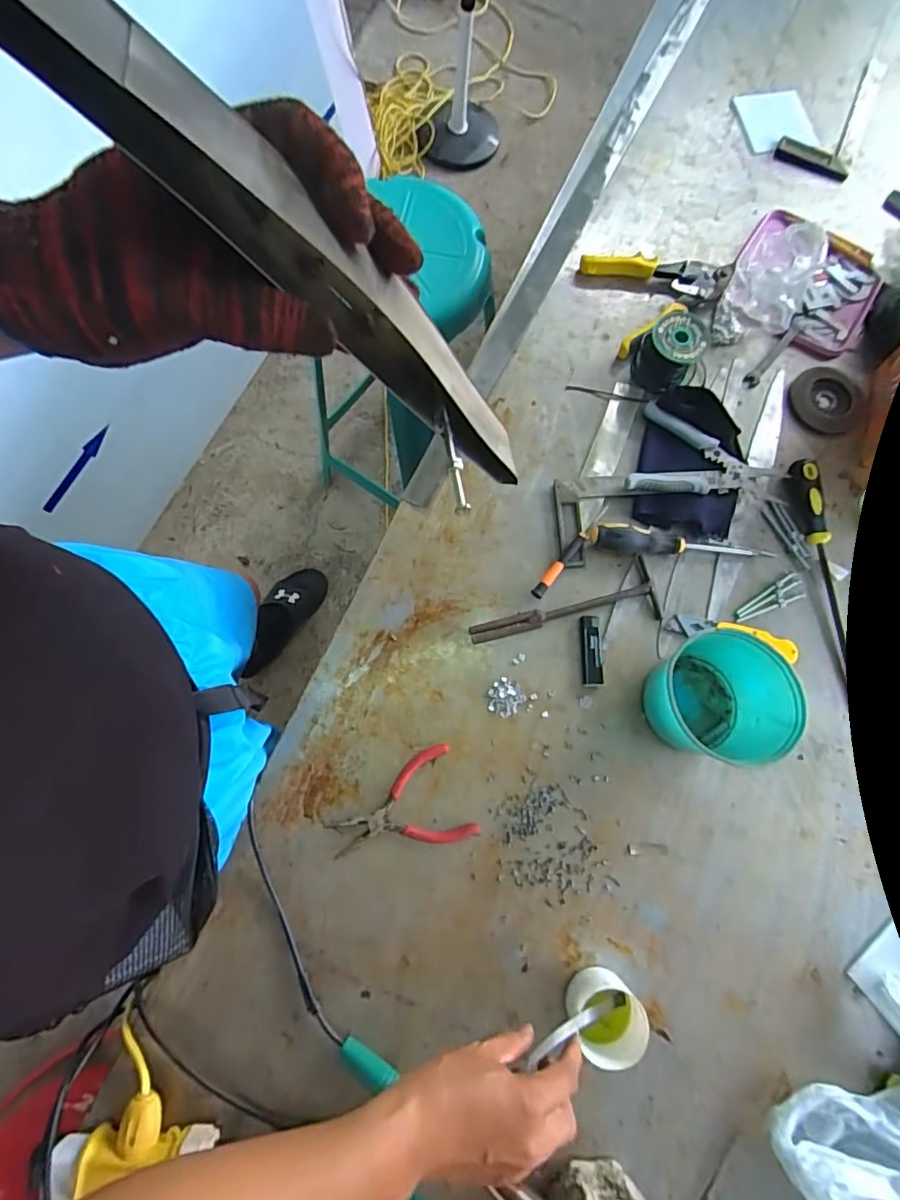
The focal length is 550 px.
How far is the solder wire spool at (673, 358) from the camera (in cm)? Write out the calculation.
Opposite edges: (693, 314), (638, 388)
Real size across the view ≈ 11.6 cm
Size in the image = √((693 - 638)² + (388 - 314)²) = 92 px
Distance = focal length · real size / size in the image = 550 · 11.6 / 92 = 69.3 cm
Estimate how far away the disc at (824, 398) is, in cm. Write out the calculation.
Opposite edges: (786, 401), (863, 401)
Real size across the view ≈ 10.2 cm
Size in the image = 863 - 786 = 77 px
Distance = focal length · real size / size in the image = 550 · 10.2 / 77 = 72.9 cm
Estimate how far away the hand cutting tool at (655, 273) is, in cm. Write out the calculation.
Opposite edges: (577, 266), (726, 285)
Real size across the view ≈ 20.4 cm
Size in the image = √((726 - 577)² + (285 - 266)²) = 150 px
Distance = focal length · real size / size in the image = 550 · 20.4 / 150 = 74.8 cm
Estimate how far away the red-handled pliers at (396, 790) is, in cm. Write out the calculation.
Opposite edges: (336, 856), (448, 746)
Real size across the view ≈ 16.4 cm
Size in the image = √((448 - 336)² + (856 - 746)²) = 157 px
Distance = focal length · real size / size in the image = 550 · 16.4 / 157 = 57.5 cm
